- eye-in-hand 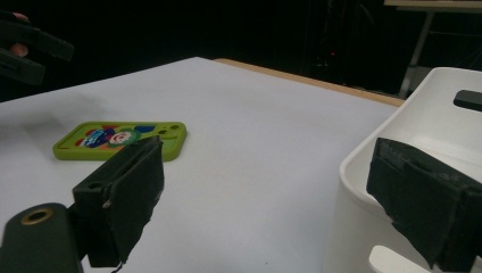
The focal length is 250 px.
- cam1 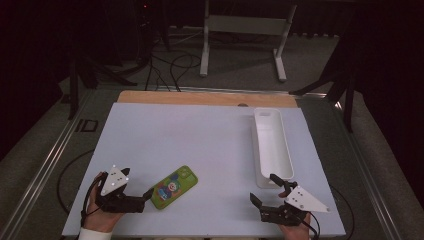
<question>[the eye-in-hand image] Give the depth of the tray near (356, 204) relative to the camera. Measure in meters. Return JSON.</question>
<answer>{"estimate_m": 0.112}</answer>
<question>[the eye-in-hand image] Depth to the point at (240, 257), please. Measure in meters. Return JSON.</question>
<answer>{"estimate_m": 0.186}</answer>
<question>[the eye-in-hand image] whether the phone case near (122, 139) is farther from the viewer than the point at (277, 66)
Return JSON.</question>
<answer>{"estimate": false}</answer>
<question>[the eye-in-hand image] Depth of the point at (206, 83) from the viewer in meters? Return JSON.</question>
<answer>{"estimate_m": 0.518}</answer>
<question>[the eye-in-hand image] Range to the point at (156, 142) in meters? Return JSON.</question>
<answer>{"estimate_m": 0.088}</answer>
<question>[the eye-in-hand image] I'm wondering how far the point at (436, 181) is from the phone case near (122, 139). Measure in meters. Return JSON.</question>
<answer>{"estimate_m": 0.318}</answer>
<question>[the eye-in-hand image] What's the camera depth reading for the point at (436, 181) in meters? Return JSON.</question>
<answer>{"estimate_m": 0.063}</answer>
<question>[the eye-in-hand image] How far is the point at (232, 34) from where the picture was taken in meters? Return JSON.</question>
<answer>{"estimate_m": 1.638}</answer>
